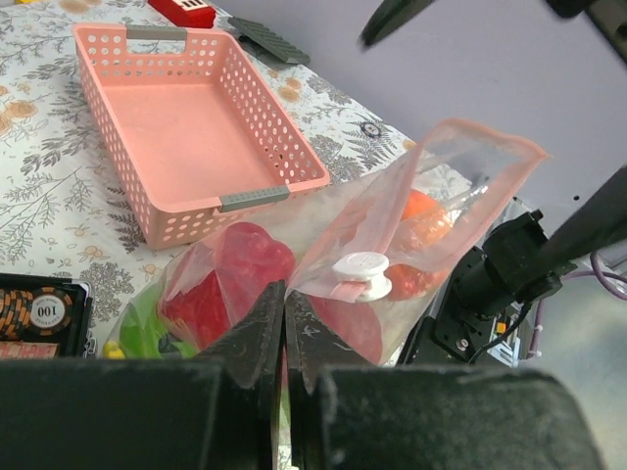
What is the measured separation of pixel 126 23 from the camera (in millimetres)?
657

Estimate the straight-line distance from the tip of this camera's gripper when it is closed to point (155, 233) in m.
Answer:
0.29

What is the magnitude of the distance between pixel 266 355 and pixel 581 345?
67.6 centimetres

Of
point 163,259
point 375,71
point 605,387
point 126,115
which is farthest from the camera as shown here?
point 375,71

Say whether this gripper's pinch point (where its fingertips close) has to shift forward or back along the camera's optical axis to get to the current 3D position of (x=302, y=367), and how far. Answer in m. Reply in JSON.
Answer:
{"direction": "back", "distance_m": 0.073}

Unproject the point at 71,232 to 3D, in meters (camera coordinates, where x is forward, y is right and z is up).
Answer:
(0.408, -0.244, 0.002)

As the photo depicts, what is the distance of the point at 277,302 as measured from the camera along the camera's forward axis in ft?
0.40

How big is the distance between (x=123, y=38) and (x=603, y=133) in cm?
71.8

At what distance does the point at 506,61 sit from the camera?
27.00 inches

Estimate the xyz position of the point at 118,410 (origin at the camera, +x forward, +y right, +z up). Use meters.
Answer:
(0.030, -0.015, -0.013)

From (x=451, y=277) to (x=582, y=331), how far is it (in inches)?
9.39

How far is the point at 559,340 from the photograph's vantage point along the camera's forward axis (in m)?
0.61

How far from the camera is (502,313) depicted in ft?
1.87

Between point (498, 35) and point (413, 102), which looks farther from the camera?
point (413, 102)

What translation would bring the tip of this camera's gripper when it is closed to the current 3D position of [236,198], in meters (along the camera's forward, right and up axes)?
(0.262, -0.065, 0.056)

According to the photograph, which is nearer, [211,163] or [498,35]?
[211,163]

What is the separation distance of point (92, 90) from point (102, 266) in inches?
8.13

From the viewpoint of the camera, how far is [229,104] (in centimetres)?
61.6

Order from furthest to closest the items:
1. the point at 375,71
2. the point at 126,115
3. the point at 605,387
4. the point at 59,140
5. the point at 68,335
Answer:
the point at 375,71, the point at 605,387, the point at 126,115, the point at 59,140, the point at 68,335

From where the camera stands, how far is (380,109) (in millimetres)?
821

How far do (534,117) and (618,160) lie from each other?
0.470ft

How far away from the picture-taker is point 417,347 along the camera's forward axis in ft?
1.63

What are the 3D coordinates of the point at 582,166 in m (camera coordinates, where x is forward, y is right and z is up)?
(0.725, 0.448, 0.113)

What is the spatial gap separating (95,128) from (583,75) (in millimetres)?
698

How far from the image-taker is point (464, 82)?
0.73m

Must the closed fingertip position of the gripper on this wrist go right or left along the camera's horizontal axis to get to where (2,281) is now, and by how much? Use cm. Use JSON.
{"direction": "left", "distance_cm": 24.0}

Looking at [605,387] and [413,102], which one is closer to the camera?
[605,387]
